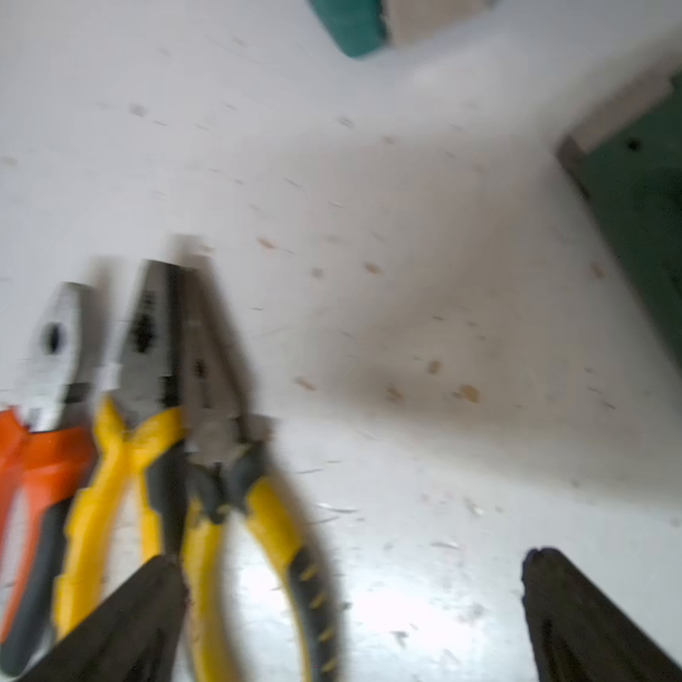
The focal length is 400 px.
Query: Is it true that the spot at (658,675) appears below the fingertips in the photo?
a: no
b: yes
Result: b
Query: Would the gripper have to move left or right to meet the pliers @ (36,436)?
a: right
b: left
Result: b
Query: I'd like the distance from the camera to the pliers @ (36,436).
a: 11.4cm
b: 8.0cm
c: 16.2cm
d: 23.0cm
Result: c
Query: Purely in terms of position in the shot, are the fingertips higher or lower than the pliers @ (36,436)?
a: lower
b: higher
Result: a
